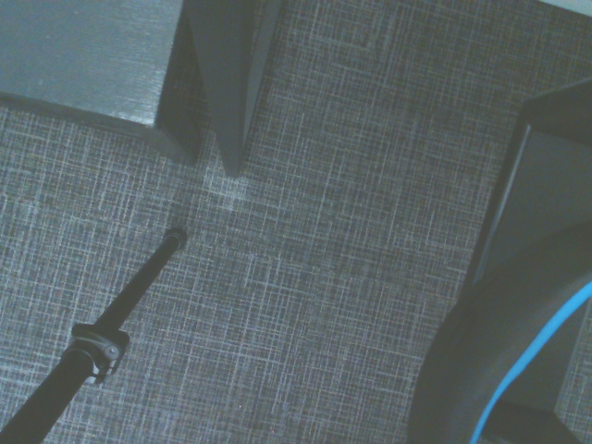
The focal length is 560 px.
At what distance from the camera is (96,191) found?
2.262 feet

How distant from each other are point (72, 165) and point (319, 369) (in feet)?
1.310

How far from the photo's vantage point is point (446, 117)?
73.6 centimetres

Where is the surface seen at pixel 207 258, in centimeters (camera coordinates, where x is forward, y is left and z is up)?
(70.3, 11.1, -4.4)

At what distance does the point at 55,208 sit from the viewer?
2.250ft

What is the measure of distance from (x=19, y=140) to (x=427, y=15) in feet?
1.748

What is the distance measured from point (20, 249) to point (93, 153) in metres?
0.145

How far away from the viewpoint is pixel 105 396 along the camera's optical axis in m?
0.691

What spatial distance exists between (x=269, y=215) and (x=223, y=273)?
94 mm

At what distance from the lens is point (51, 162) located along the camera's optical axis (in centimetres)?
68.4

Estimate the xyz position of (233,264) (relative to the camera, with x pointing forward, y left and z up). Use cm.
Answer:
(70.6, 7.9, -5.1)

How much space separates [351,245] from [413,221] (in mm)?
89

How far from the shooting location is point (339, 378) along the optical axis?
0.725 m

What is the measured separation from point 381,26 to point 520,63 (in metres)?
0.191

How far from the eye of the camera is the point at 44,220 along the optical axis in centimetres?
68.5

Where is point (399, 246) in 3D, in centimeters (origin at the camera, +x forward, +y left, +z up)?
(73.1, -13.5, -3.0)

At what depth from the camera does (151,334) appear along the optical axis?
69.6cm

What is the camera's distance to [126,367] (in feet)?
2.285
